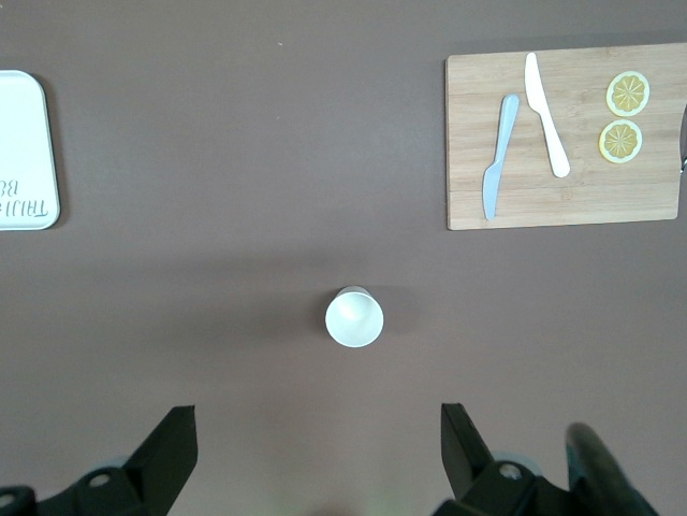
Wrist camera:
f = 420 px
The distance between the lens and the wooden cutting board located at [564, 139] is 58.8cm.
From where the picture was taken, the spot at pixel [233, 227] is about 61.9cm away.
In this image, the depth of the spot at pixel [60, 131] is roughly 59.7cm.
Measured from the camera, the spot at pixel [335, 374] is 65.4cm away.
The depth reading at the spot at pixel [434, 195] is 61.0cm.
